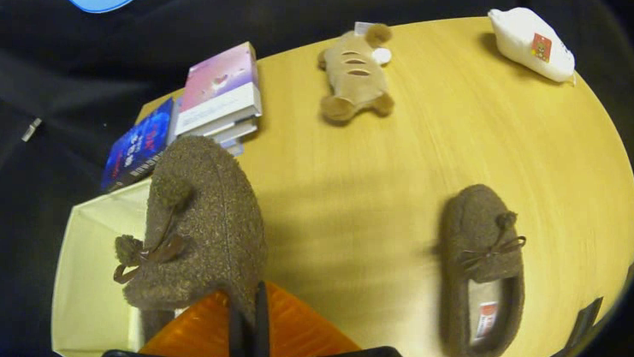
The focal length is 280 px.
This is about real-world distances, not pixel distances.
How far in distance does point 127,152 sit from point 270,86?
378 millimetres

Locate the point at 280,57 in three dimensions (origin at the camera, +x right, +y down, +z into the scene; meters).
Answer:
(-0.079, -0.345, 0.638)

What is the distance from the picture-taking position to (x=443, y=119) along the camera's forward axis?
0.405 metres

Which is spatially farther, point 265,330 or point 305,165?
point 305,165

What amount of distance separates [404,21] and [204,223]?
0.749 m

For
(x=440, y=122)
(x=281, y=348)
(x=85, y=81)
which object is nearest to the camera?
(x=281, y=348)

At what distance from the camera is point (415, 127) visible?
0.413 m

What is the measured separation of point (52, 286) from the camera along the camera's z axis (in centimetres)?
55.7

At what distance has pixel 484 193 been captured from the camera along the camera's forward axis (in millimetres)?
281

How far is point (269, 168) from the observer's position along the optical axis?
459mm

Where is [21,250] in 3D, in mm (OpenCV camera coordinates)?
(-928, 289, 493)

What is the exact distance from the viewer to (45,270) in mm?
556

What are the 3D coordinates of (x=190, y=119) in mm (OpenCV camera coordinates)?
(-219, -121, 448)

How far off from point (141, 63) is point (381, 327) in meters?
0.929

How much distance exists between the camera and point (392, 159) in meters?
0.400

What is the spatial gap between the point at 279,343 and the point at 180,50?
2.704 feet

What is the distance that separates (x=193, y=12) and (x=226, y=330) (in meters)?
0.751

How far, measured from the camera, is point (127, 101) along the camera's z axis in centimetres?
80.6

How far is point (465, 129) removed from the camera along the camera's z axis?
38.5 centimetres

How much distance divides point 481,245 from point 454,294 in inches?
2.50

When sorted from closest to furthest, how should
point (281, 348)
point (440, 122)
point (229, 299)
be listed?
point (281, 348) < point (229, 299) < point (440, 122)

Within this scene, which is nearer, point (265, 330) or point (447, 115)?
point (265, 330)

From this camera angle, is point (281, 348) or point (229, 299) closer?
point (281, 348)
